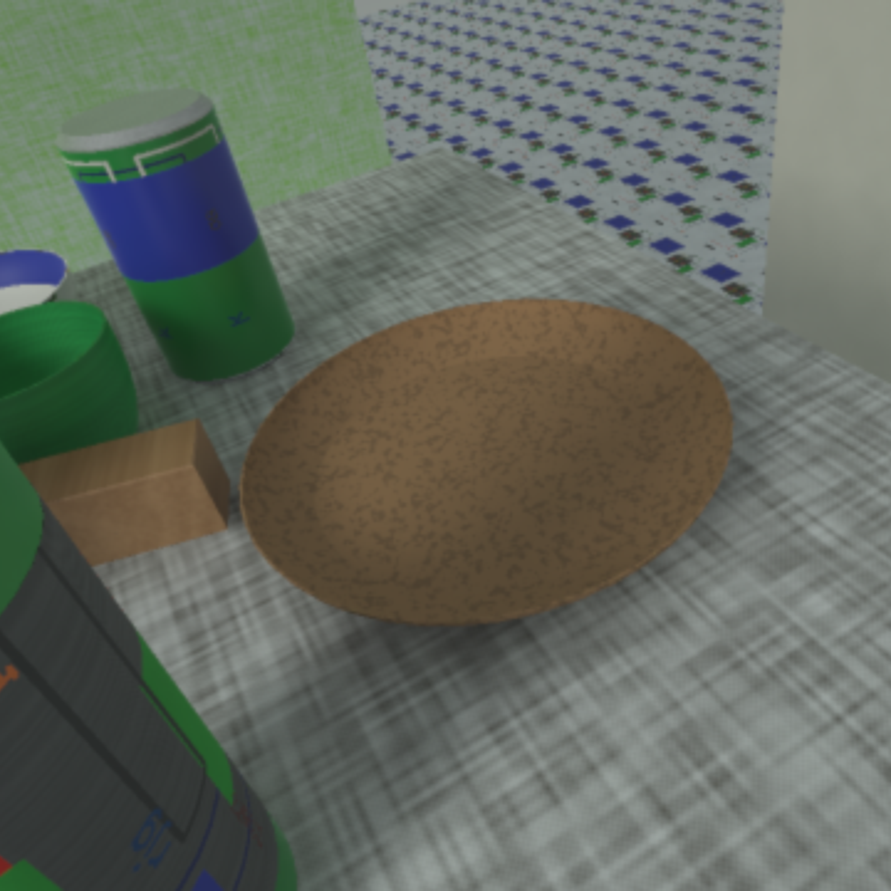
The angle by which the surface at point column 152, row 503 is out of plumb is 0°.
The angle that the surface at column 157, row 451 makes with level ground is 0°.
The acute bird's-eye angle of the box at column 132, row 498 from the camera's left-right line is 10°.
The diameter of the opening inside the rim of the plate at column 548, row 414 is 18.2 cm.
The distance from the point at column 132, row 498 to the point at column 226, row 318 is 11.2 cm.
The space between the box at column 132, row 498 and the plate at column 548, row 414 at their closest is 1.2 cm.
